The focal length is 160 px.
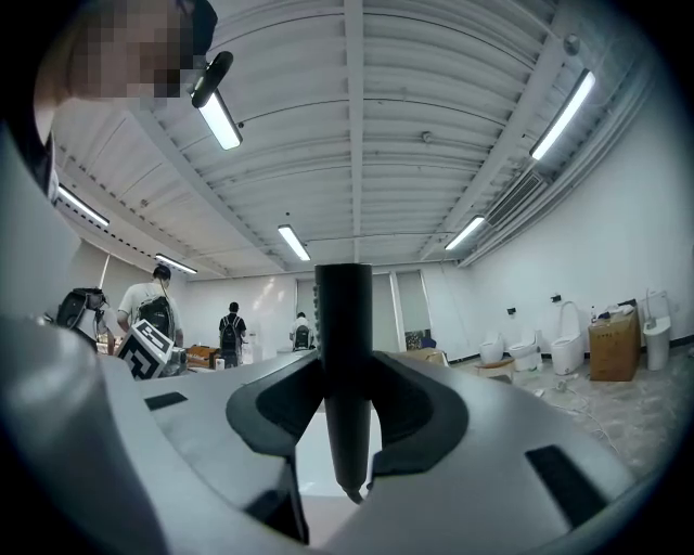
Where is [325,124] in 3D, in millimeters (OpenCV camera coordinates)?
(-217, -1406, 1245)

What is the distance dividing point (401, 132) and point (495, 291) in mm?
4044

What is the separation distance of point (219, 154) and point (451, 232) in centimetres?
380.0

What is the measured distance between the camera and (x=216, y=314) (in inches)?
163.48

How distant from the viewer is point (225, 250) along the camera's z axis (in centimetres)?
329.3

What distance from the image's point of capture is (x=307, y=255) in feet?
10.225

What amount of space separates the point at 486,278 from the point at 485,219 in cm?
181.0

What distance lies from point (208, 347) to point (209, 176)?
15.402ft

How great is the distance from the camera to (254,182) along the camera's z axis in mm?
1789

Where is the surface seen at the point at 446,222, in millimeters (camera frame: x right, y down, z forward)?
(1850, -930, 2789)

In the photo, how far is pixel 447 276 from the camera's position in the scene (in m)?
4.191

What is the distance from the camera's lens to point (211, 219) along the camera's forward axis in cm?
228.1

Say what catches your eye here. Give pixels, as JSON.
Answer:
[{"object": "handle", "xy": [345, 369]}]

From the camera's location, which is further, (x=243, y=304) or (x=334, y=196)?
(x=243, y=304)

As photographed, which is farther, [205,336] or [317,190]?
[205,336]

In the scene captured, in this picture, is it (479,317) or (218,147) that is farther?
(479,317)

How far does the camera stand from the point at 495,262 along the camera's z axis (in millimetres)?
3210

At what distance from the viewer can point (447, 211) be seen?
101.99 inches
